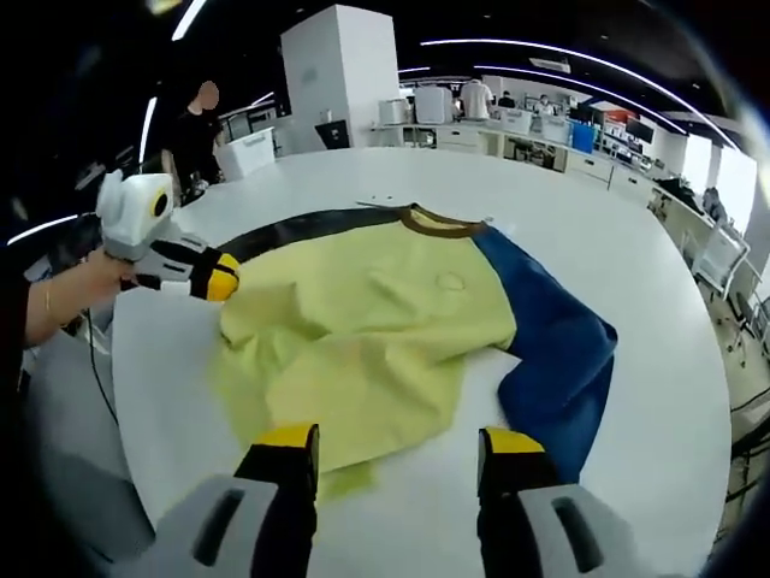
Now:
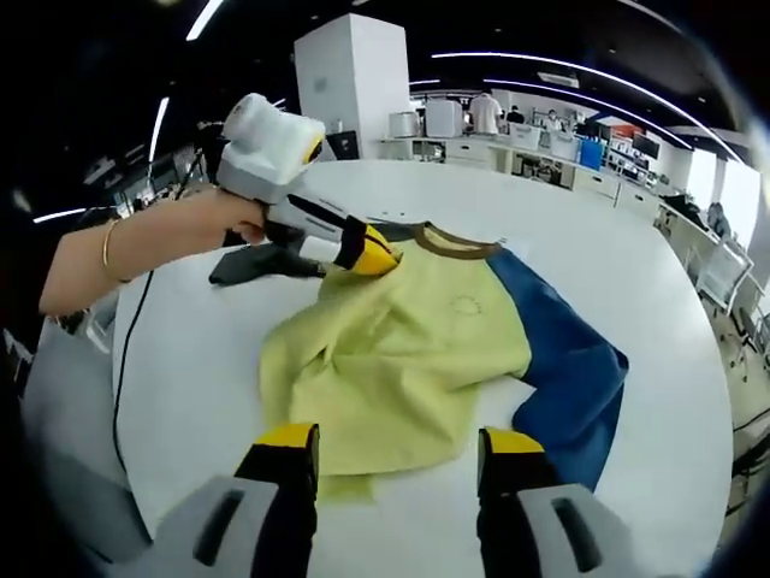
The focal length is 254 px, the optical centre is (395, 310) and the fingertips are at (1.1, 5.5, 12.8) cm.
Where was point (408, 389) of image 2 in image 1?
[393, 364]
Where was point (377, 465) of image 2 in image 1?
[369, 449]
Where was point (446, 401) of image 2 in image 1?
[432, 374]
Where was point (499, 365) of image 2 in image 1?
[484, 337]
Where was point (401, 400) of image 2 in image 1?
[386, 375]
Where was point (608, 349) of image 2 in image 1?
[595, 321]
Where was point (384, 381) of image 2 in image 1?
[368, 356]
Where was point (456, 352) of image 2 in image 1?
[440, 326]
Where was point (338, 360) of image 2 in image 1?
[324, 338]
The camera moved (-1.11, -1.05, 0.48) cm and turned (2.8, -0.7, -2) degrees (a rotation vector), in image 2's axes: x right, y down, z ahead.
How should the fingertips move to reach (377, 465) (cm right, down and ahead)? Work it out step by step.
In image 1: (369, 449)
Lens distortion: too large to triangulate
Estimated depth ≈ 15.2 cm
Right of the camera ≈ -1.2 cm
Down from the camera ≈ 10.8 cm
From the fingertips = (right, down, depth) − fingertips = (-1.2, 10.8, 15.2) − (1.1, 5.5, 12.8) = (-2.3, 5.3, 2.4) cm
Would closing now pinch that exact spot? no
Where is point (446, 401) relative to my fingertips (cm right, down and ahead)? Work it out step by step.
In image 1: (432, 374)
Lens distortion: too large to triangulate
Estimated depth ≈ 17.9 cm
Right of the camera ≈ 3.9 cm
Down from the camera ≈ 6.9 cm
From the fingertips = (right, down, depth) − fingertips = (3.9, 6.9, 17.9) − (1.1, 5.5, 12.8) = (2.8, 1.4, 5.1) cm
Would closing now pinch that exact spot? no
